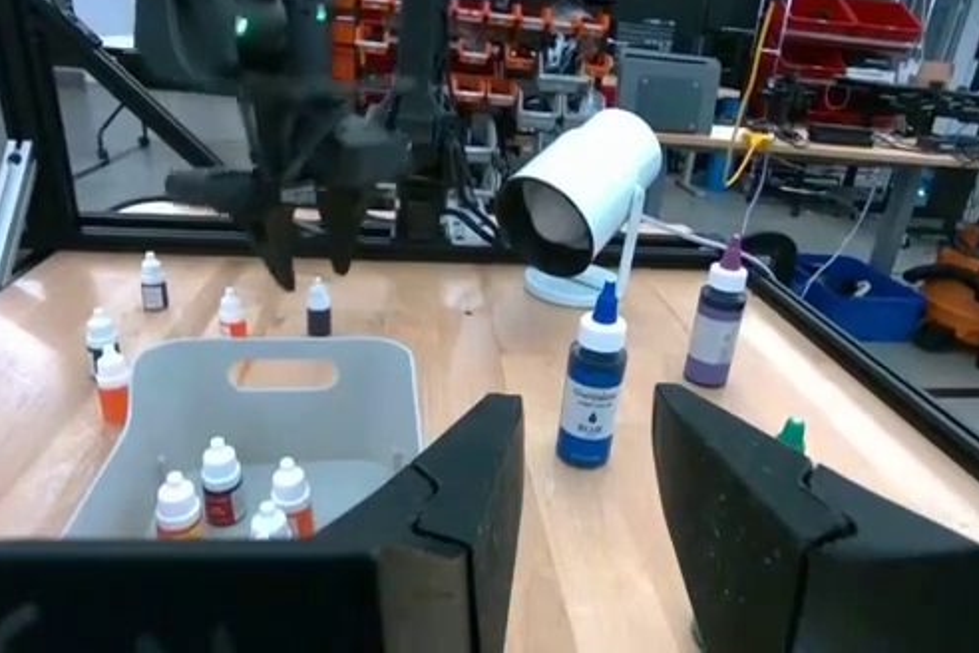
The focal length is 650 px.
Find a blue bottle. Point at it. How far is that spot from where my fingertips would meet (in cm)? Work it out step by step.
Where the fingertips would meet: pixel (589, 407), depth ≈ 10.9 cm
Blue bottle: pixel (595, 357), depth ≈ 35.8 cm
Ahead = object depth - fingertip depth = 35.8 - 10.9 = 24.9 cm
Right of the fingertips ≈ 2.8 cm
Down from the fingertips ≈ 1.5 cm
Distance = √(ahead² + right² + down²) = √(24.9² + 2.8² + 1.5²) = 25.1 cm
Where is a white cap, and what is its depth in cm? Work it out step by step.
Location: (219, 464)
Edges: (220, 438), (220, 490)
Span in pixels = 490 - 438 = 52 px
Real span ≈ 2.4 cm
Distance = focal length × real span / span in pixels = 650 × 2.4 / 52 = 30.0 cm
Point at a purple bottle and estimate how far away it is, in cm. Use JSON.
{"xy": [719, 311], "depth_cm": 46.0}
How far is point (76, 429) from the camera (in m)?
0.369
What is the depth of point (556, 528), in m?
0.336
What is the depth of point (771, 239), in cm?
71.9
